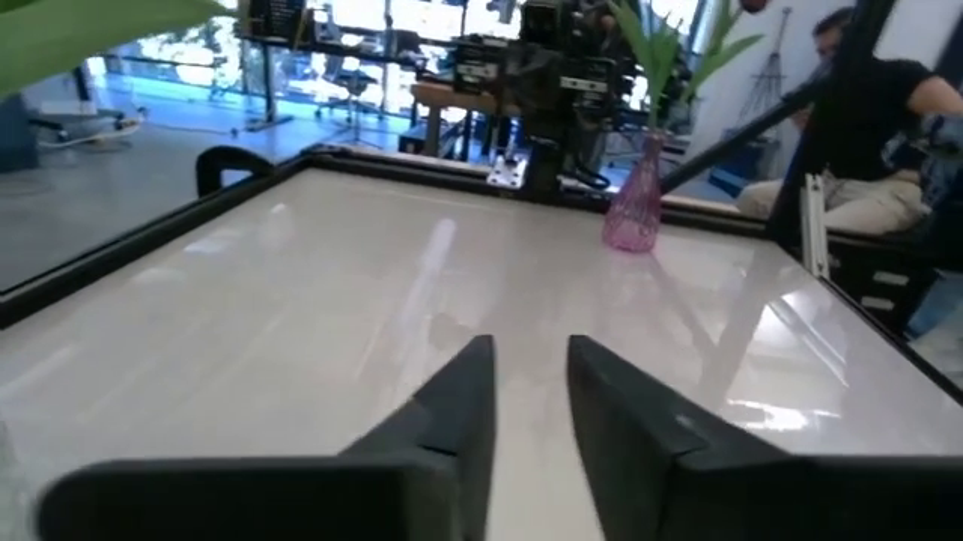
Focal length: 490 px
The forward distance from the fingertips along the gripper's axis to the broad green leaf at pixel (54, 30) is 0.025 m.
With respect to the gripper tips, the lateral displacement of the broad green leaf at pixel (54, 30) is 0.108 m left.
